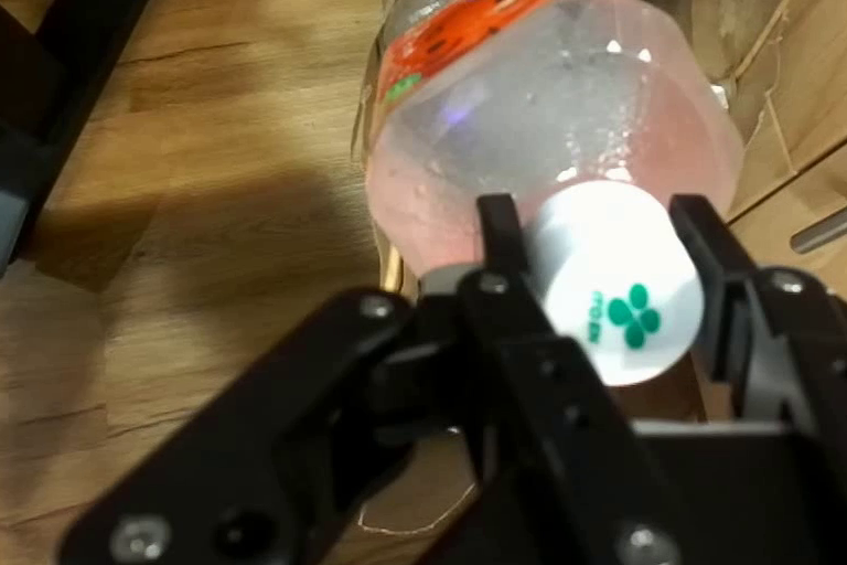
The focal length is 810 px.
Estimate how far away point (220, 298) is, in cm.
84.2
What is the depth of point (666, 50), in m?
0.19
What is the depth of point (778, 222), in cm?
51.5
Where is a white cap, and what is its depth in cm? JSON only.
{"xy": [617, 285], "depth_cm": 14.4}
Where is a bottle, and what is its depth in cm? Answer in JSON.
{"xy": [548, 106], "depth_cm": 18.0}
